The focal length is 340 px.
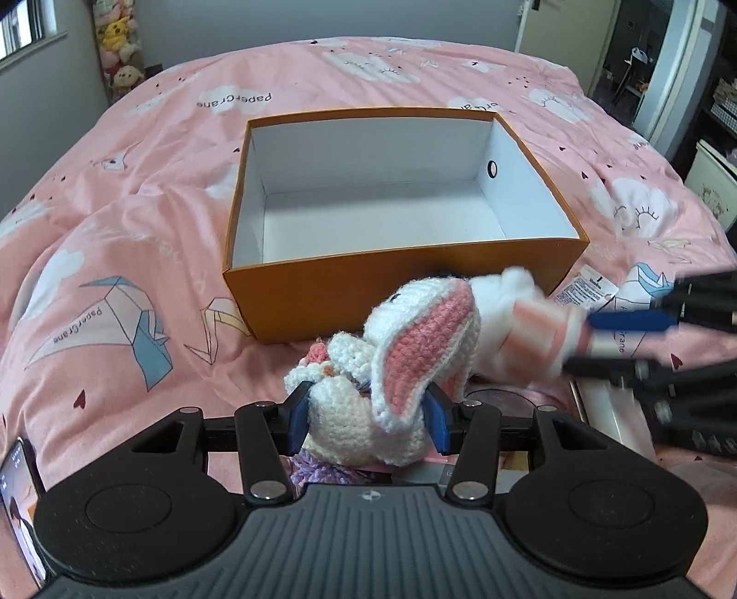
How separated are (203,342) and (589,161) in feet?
2.260

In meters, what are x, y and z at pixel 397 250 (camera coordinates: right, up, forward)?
(0.019, 0.038, 0.230)

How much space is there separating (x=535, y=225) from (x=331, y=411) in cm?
30.9

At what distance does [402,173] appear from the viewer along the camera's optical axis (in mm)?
423

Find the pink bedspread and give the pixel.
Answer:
(137, 193)

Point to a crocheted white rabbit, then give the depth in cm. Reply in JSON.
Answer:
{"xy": [391, 368], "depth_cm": 12.8}

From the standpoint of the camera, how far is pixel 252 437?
8.0 centimetres

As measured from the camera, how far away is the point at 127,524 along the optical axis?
41 mm

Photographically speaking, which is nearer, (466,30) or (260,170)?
(260,170)

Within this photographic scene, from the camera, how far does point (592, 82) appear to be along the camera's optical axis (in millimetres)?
1785

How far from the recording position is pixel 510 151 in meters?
0.349

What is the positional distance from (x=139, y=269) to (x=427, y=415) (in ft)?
0.959

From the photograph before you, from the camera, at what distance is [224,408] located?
0.237 m

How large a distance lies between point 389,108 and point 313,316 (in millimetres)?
242

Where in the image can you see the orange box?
(393, 283)

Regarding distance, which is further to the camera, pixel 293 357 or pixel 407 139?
pixel 407 139

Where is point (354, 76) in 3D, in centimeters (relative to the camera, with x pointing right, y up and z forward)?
(-3.5, 51.9, 65.1)

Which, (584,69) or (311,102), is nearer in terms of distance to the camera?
(311,102)

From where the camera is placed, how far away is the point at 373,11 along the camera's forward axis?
143.4cm

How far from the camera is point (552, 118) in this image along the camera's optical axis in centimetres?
66.3
